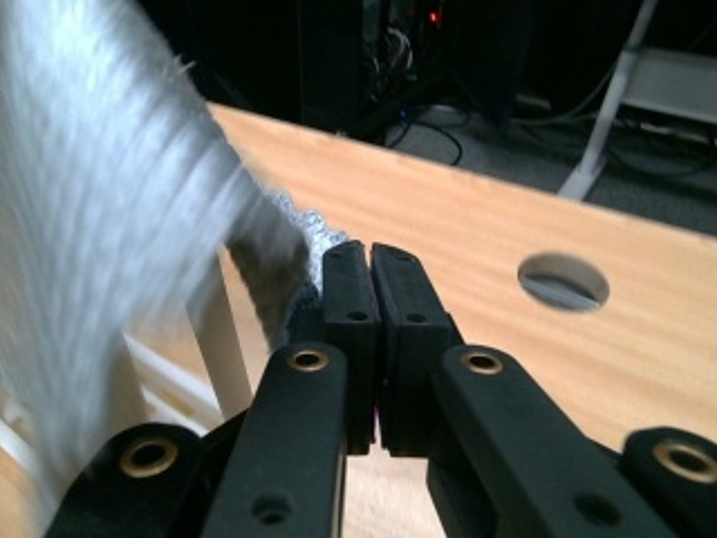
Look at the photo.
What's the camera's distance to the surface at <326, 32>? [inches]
54.0in.

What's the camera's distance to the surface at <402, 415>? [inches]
3.2in.

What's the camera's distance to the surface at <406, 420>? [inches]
3.2in.

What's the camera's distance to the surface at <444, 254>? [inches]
12.2in.

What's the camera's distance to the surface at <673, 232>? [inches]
12.7in.

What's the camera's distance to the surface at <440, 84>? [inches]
72.8in.

